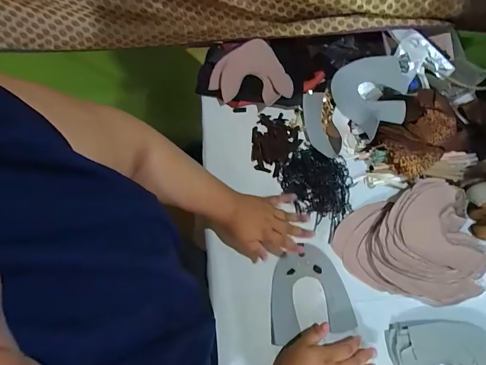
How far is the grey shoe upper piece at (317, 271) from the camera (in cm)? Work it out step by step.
Edge pixels: (283, 256), (283, 346)
Actual size ≈ 17.1 cm
Size in pixels = 346 − 256 = 90 px
Focal length ≈ 330 px
Distance from the camera = focal length × actual size ÷ size in pixels = 330 × 17.1 ÷ 90 = 62.7 cm
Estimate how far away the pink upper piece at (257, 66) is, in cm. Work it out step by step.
Edge pixels: (208, 87), (293, 87)
Actual size ≈ 20.2 cm
Size in pixels = 293 − 208 = 85 px
Distance from the camera = focal length × actual size ÷ size in pixels = 330 × 20.2 ÷ 85 = 78.4 cm
